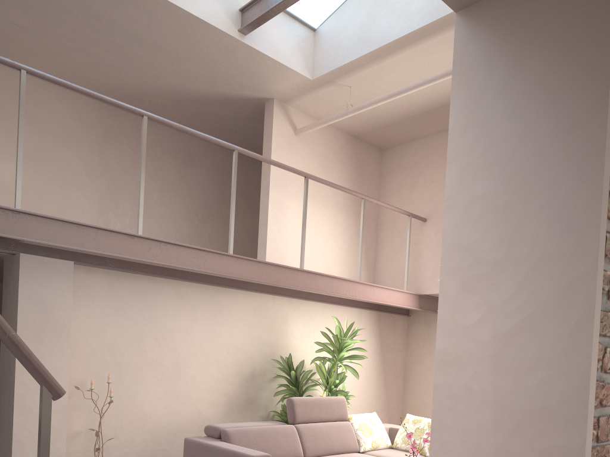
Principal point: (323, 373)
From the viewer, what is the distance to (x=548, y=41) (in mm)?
1206

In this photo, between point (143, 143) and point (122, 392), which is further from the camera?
point (122, 392)

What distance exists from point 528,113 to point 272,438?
12.9 ft

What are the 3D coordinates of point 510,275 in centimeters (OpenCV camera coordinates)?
(44, -23, 126)

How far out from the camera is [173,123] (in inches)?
173

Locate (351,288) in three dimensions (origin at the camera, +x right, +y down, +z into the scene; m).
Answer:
(0.32, -0.93, 6.01)

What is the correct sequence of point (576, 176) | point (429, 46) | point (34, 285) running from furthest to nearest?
point (429, 46) → point (34, 285) → point (576, 176)

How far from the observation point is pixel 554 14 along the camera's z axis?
1.20 metres

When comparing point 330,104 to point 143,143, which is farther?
point 330,104

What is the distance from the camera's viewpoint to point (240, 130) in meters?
7.02

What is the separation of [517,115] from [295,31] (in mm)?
5151

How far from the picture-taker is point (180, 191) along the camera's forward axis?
7242 millimetres

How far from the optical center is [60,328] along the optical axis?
438 centimetres

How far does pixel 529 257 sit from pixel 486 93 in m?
0.43

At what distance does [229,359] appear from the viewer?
5767mm

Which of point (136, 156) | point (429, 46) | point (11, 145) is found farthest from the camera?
point (136, 156)

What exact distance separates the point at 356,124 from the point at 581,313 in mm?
6270

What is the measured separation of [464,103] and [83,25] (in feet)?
16.5

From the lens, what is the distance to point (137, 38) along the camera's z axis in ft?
16.7

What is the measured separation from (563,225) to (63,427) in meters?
4.28

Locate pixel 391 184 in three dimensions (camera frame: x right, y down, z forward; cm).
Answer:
(92, -256, 733)

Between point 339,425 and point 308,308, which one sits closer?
point 339,425

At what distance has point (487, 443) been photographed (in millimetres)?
1289
